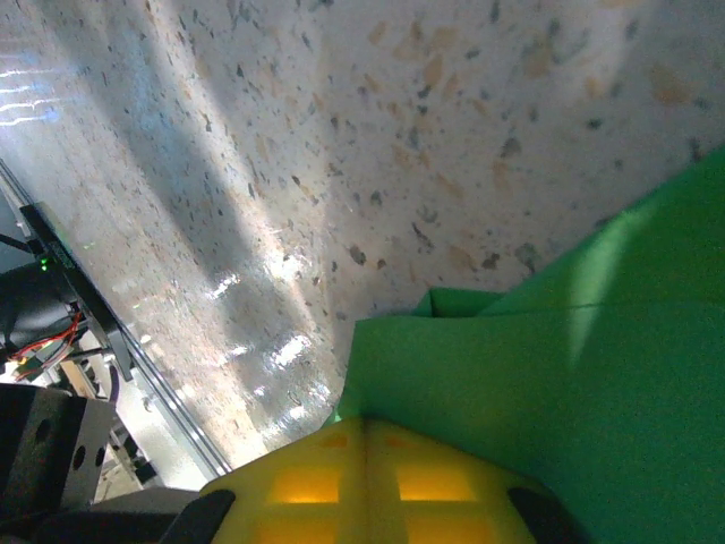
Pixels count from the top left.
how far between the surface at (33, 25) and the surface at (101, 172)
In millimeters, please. about 49 mm
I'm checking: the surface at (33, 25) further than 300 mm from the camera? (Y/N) N
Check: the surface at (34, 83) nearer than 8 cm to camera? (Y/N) N
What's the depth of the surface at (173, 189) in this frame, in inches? about 4.6 in
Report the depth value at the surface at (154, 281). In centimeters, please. about 18.0 cm
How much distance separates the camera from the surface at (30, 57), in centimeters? about 16.7 cm
